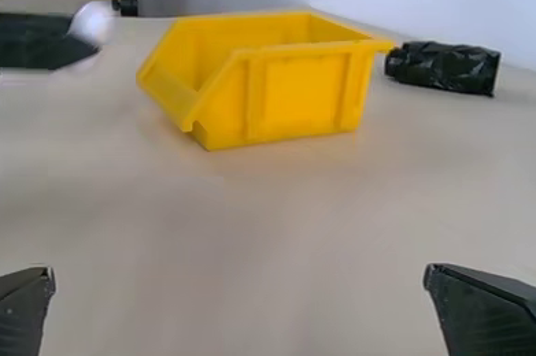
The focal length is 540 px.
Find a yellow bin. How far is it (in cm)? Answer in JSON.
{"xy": [243, 78], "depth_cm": 38.0}
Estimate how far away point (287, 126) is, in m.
0.42
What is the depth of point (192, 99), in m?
0.38
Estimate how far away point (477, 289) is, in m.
0.09
